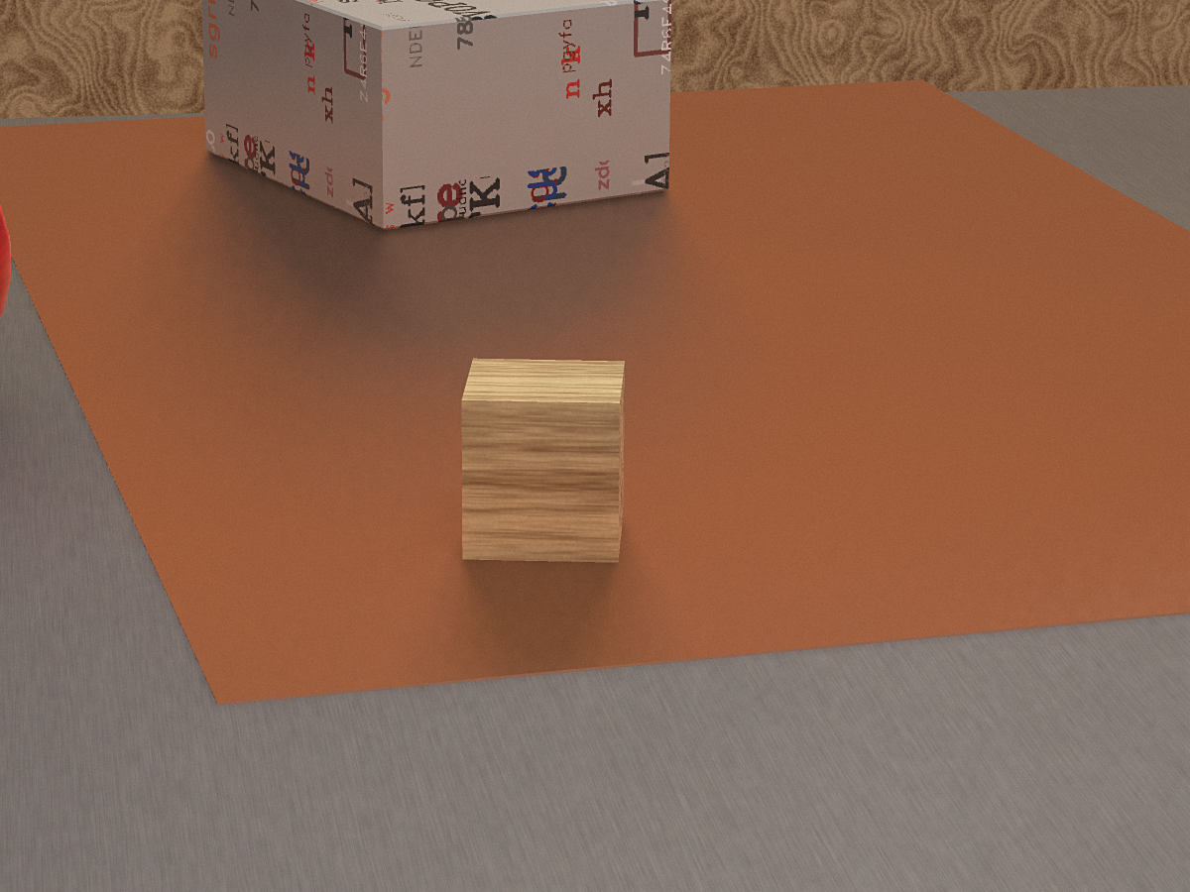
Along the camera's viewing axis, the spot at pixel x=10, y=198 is 975 mm out.
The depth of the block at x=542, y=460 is 686 mm.
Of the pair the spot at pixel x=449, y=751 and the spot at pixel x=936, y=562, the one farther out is the spot at pixel x=936, y=562.
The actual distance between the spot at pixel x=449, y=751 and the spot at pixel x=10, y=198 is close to 416 mm.
